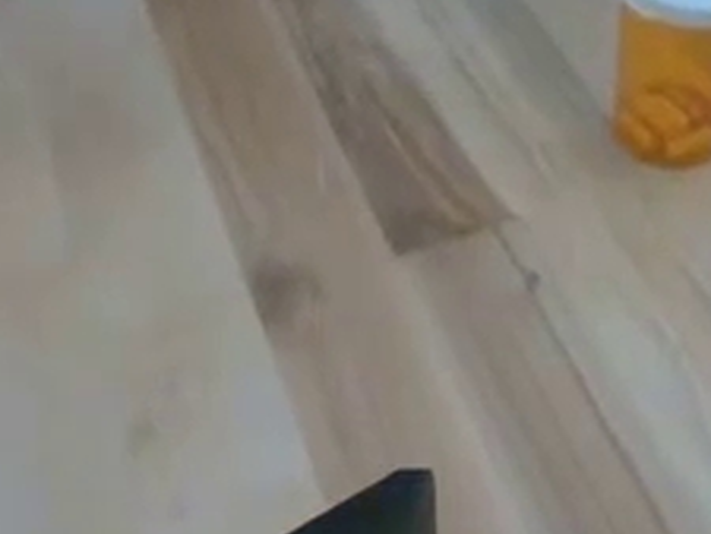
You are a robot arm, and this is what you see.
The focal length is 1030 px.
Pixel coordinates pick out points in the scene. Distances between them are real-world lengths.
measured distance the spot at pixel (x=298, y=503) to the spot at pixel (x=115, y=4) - 0.227 metres
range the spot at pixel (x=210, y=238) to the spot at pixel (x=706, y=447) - 0.165 metres
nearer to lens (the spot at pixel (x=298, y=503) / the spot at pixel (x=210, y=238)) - the spot at pixel (x=298, y=503)
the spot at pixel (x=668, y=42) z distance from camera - 0.291 metres
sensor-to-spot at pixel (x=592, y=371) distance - 0.284 metres
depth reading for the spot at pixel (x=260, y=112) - 0.369 metres
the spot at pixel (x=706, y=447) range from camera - 0.263 metres
